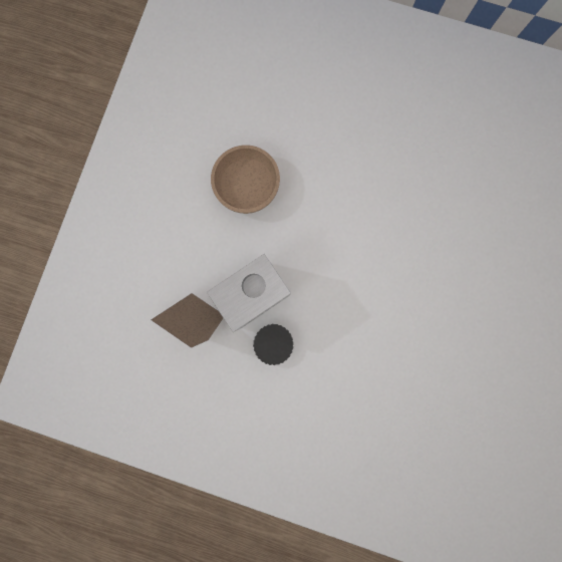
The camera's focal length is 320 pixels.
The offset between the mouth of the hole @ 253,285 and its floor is 1.5 cm.
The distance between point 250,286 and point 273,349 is 9.4 cm.
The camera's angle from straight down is 5°.
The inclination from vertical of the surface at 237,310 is 90°.
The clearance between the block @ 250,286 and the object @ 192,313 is 0.9 cm.
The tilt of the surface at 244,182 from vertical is 90°.
